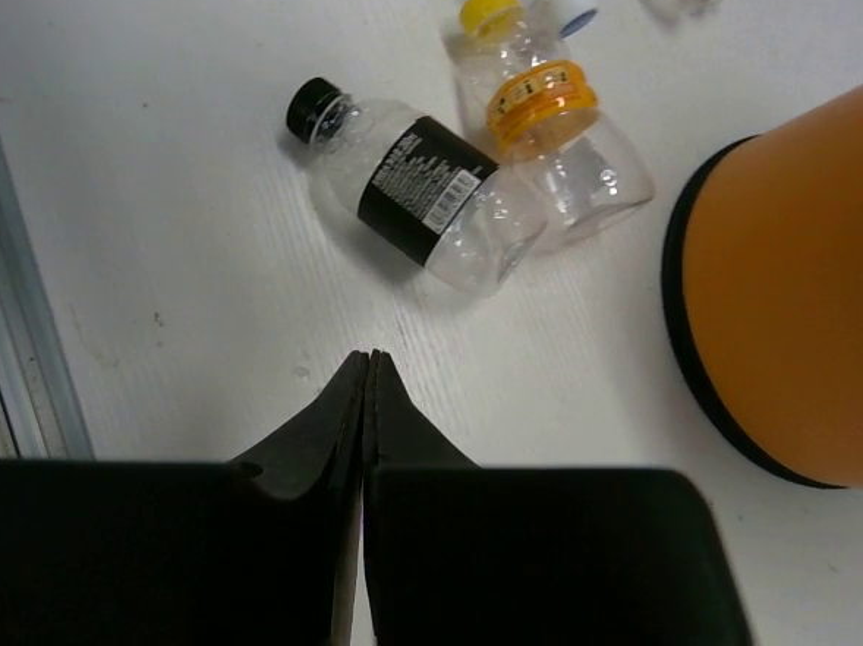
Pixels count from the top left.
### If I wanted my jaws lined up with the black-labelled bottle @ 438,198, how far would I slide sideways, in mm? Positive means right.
25

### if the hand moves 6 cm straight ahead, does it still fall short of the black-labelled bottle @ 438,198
Yes.

